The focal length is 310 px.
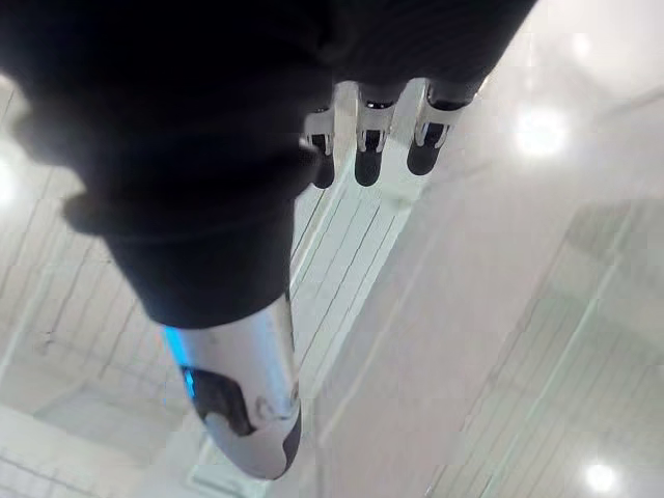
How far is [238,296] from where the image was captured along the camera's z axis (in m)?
0.07

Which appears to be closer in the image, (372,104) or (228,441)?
(228,441)

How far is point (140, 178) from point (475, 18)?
2.79 inches

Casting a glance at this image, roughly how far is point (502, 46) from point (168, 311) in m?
0.10

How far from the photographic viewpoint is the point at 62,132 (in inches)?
1.89

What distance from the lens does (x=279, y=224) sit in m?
0.07

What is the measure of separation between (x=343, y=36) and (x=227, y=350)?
72 millimetres

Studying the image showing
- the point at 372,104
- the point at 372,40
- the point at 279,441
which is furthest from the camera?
the point at 372,104

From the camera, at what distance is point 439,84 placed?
0.10 metres

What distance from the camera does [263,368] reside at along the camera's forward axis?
3.09 inches

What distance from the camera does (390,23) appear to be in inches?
2.39

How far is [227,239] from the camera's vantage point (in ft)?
0.20

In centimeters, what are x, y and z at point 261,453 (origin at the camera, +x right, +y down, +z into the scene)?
(-1.7, 5.4, 8.7)

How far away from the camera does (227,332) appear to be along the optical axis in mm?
71

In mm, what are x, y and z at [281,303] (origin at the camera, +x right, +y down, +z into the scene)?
(-12, 12, 85)

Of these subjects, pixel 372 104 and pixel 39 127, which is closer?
pixel 39 127

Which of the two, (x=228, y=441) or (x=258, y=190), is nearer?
(x=258, y=190)

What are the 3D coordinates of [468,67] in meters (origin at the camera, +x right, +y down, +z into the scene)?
(0.037, -0.049, 0.079)

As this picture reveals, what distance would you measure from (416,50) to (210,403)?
0.10 metres

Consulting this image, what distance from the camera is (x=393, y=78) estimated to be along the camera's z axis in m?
0.08

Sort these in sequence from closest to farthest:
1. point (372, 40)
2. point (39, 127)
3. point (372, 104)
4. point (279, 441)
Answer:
1. point (39, 127)
2. point (372, 40)
3. point (279, 441)
4. point (372, 104)

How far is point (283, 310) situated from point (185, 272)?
31mm

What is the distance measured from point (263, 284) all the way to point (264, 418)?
1.42 inches
